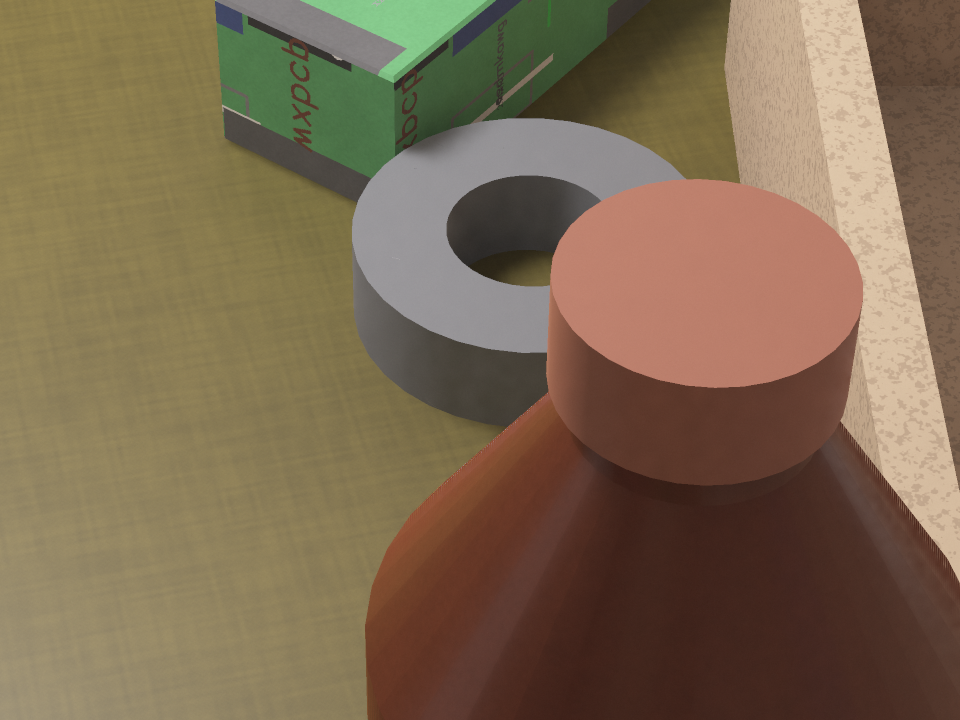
| pixel x=957, y=422 depth value (metres) | 0.473 |
| pixel x=474, y=592 depth value (metres) | 0.266 |
| pixel x=535, y=617 depth value (metres) | 0.260 |
| pixel x=807, y=573 depth value (metres) | 0.256 |
